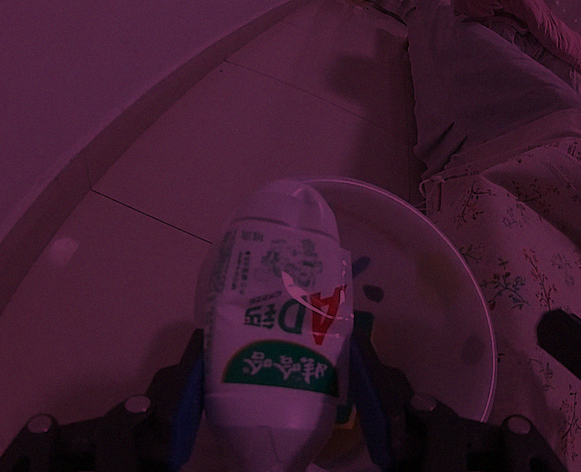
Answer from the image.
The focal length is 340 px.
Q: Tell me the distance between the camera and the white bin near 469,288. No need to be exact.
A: I'd say 21cm.
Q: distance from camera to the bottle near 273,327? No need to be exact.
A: The depth is 10cm.
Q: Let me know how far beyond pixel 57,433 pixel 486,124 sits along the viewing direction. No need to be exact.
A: Close to 44cm.
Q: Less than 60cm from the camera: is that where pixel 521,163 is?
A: Yes.
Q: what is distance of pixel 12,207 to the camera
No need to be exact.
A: Depth: 33cm.
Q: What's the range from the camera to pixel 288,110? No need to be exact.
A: It's roughly 81cm from the lens.
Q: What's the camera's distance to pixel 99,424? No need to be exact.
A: 6cm, roughly.
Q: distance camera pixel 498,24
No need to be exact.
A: About 71cm from the camera.
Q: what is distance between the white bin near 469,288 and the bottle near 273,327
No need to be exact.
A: Estimated: 17cm.
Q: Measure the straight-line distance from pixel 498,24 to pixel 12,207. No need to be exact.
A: It comes to 118cm.
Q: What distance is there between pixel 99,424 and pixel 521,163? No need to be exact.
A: Looks like 37cm.
